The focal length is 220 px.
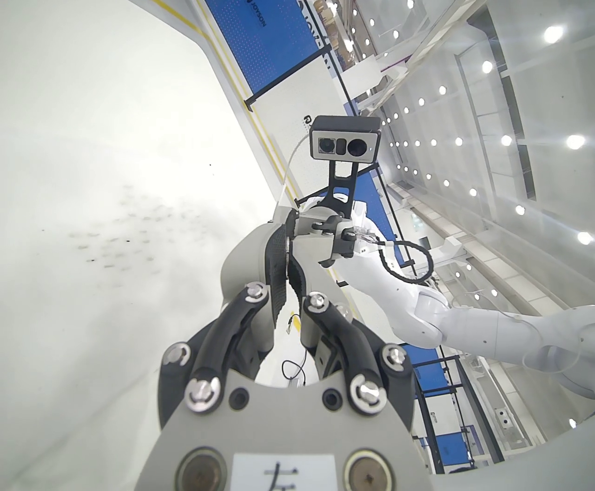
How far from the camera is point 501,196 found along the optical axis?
4.13 meters

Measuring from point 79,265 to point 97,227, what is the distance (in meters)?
0.04

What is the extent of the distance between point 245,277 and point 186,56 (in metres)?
0.51

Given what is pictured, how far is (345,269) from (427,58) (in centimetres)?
593.3

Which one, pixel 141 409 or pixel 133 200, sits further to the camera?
pixel 133 200

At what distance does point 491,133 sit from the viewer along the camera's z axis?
12.307 ft

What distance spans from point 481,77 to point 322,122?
532.8 centimetres

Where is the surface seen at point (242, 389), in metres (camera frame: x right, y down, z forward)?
(-0.013, 0.040, 0.061)

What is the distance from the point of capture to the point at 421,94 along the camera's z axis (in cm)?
486.5

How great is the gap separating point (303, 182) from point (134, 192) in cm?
307.3

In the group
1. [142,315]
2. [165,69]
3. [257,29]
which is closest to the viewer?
[142,315]

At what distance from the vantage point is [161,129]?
0.913 feet

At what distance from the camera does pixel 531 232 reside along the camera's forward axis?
3804 millimetres

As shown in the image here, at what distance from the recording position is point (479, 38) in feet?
10.26

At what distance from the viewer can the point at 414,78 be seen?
4.84 metres

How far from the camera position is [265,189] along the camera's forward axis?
54.8 centimetres

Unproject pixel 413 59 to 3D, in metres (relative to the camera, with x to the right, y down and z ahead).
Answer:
(2.428, -3.644, 4.080)

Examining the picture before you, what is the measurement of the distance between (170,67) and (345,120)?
1.064 ft

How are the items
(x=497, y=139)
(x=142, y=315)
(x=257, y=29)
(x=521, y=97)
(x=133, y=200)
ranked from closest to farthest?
(x=142, y=315) → (x=133, y=200) → (x=257, y=29) → (x=521, y=97) → (x=497, y=139)

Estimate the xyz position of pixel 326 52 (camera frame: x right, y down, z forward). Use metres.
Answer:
(0.420, -2.195, 2.418)

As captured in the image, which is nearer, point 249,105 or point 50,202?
point 50,202

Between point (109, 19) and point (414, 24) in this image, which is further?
point (414, 24)

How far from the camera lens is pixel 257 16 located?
2.39 meters
